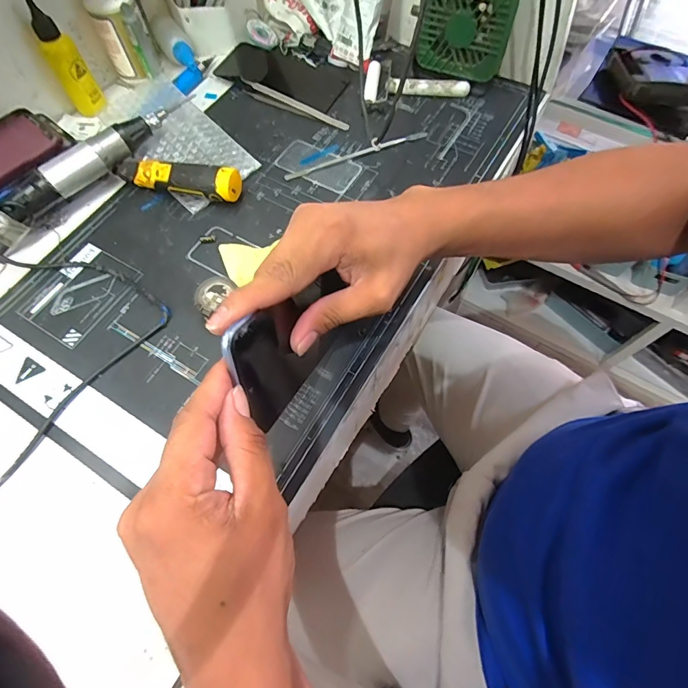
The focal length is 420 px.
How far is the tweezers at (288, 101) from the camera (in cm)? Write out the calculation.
Opposite edges: (241, 81), (348, 130)
True span across the line of sight: about 13.7 cm
Apparent span = sqrt((348 - 241)^2 + (130 - 81)^2) = 118 px
Depth = focal length * true span / apparent span = 420 * 13.7 / 118 = 48.8 cm
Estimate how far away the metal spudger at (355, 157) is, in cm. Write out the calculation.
Opposite edges: (284, 178), (425, 133)
True span across the line of sight: about 16.2 cm
Apparent span = sqrt((425 - 284)^2 + (178 - 133)^2) = 148 px
Depth = focal length * true span / apparent span = 420 * 16.2 / 148 = 46.0 cm
